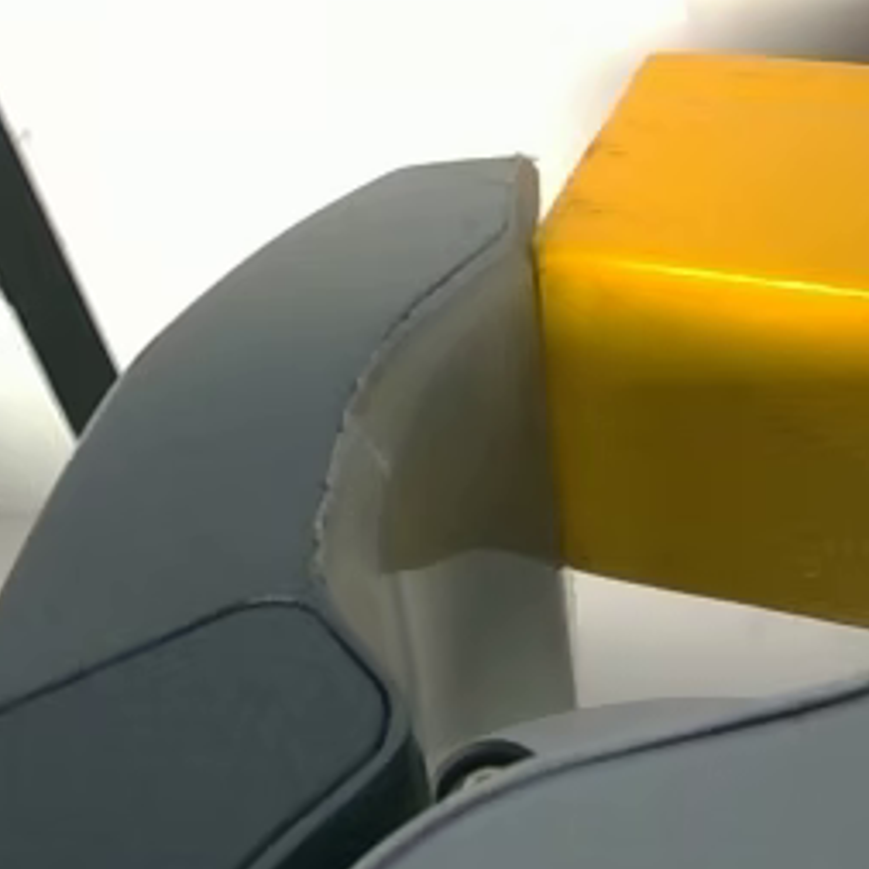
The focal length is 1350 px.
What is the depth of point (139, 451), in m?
0.088
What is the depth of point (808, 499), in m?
0.111
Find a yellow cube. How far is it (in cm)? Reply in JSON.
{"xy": [808, 297], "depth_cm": 10.2}
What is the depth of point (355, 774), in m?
0.066
